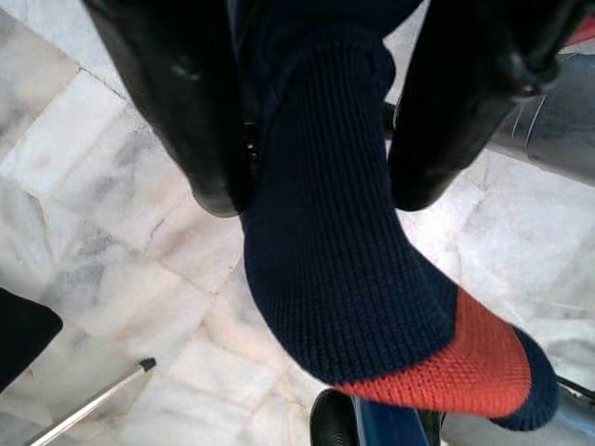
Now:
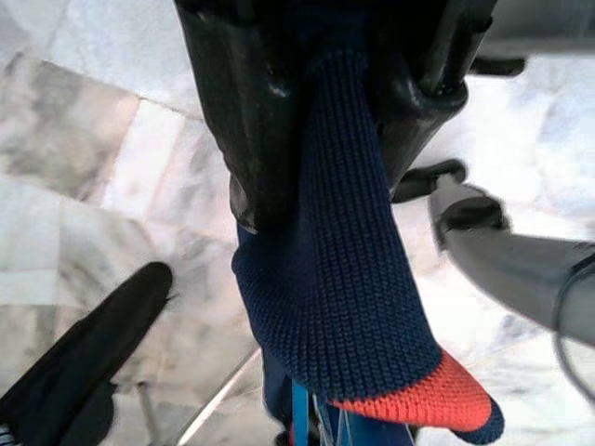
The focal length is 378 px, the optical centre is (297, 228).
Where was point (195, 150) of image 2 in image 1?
[126, 141]
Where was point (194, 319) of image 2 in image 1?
[73, 323]
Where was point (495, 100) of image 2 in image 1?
hidden
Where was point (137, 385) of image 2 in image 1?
out of view
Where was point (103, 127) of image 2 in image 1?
[27, 85]
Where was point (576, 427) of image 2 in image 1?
out of view
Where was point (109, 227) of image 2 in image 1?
[0, 195]
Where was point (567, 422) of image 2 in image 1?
out of view
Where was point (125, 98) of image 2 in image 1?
[64, 62]
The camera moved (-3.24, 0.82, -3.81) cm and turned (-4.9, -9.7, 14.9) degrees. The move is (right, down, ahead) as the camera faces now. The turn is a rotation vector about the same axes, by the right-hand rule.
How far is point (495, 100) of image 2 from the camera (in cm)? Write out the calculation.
Same point in image 1: hidden, so can't triangulate
Depth: about 74.9 cm
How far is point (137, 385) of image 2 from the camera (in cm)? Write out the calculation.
Same point in image 1: out of view, so can't triangulate
Depth: about 109.4 cm
